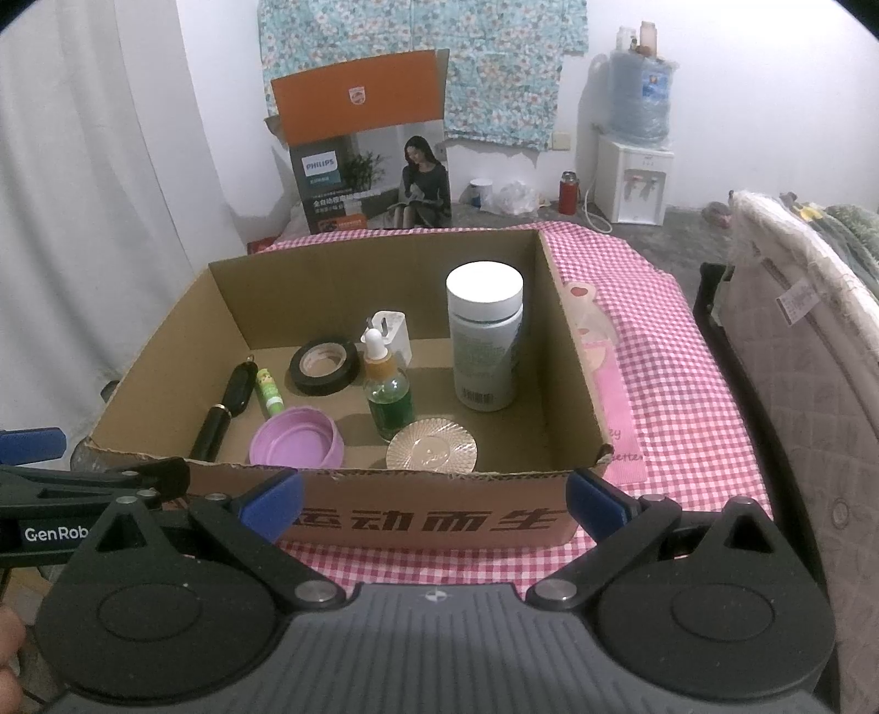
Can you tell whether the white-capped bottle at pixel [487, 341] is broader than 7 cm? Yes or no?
No.
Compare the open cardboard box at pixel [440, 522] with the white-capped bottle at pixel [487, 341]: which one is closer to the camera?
the open cardboard box
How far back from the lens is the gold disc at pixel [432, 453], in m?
Depth: 0.261 m.
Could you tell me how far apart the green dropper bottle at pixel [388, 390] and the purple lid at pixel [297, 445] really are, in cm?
roughly 10.0 cm
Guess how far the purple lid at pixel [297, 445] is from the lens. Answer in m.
Estimated at 0.321 m.
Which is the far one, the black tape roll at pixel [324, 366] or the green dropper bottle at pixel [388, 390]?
The more distant is the black tape roll.
